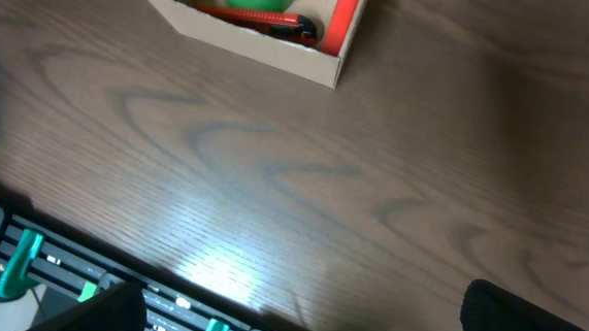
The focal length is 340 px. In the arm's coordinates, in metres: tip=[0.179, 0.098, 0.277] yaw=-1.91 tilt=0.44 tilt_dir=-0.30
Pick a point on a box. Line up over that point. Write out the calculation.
Box: pixel (291, 57)
Going straight down, the gripper lands at: (307, 216)
Error right in the picture ≈ -0.016 m
Error up in the picture ≈ 0.157 m
Picture right, in the arm's axes = (cos(yaw), sin(yaw)) = (cos(-1.91), sin(-1.91)) = (-0.333, -0.943)
Picture up, in the arm's axes = (-sin(yaw), cos(yaw)) = (0.943, -0.333)
Move = error right · picture right + error up · picture up = -0.016 · (-0.333, -0.943) + 0.157 · (0.943, -0.333) = (0.153, -0.037) m
Goal = tip + move = (0.179, 0.098) + (0.153, -0.037) = (0.332, 0.061) m
Length of the move = √(0.153² + (-0.037)²) = 0.157 m
Lined up before the move (within 0.02 m)? 0.157 ≥ 0.02, so no
